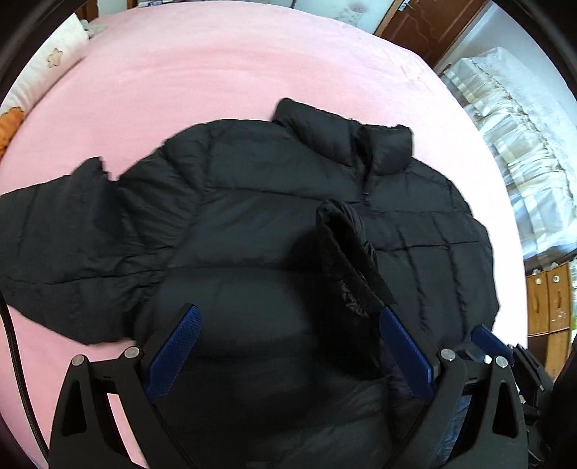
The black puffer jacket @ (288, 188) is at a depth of 0.218 metres.
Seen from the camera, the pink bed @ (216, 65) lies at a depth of 0.313 metres.
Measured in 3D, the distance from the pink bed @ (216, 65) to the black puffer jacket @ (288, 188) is 0.339 metres.
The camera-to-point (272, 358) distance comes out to 0.158 metres.
